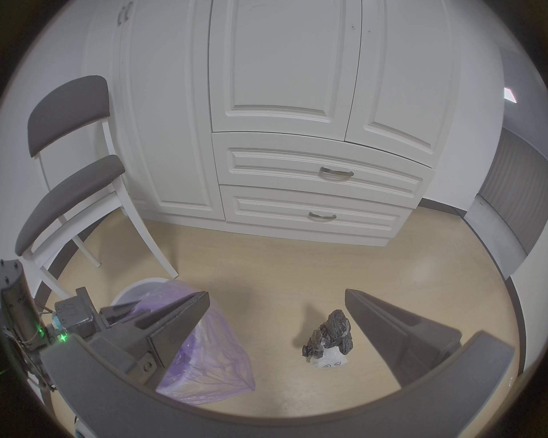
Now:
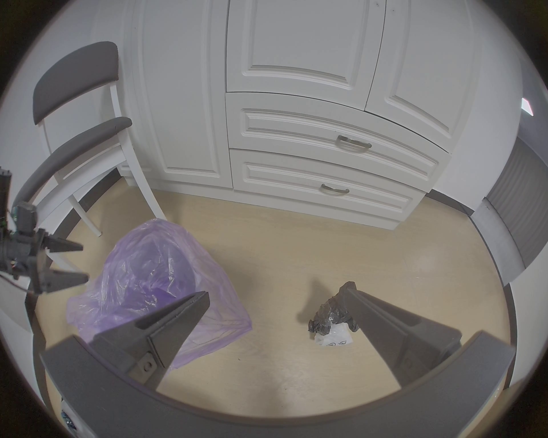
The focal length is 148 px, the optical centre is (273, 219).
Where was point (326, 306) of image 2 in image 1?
[318, 332]
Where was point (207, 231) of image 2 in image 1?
[203, 262]
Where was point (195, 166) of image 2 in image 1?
[188, 200]
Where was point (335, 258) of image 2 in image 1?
[327, 281]
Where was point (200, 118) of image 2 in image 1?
[190, 156]
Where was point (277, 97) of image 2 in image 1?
[260, 136]
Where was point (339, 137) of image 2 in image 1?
[321, 169]
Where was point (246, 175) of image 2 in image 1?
[237, 207]
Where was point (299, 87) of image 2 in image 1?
[280, 125]
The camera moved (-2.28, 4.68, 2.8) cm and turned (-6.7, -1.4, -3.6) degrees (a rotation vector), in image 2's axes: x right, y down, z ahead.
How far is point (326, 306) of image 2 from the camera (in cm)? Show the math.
Match in image 1: (318, 332)
Lens distortion: too large to triangulate
Depth ≈ 30.5 cm
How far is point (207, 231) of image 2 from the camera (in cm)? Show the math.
Match in image 1: (203, 262)
Lens distortion: too large to triangulate
Depth ≈ 54.8 cm
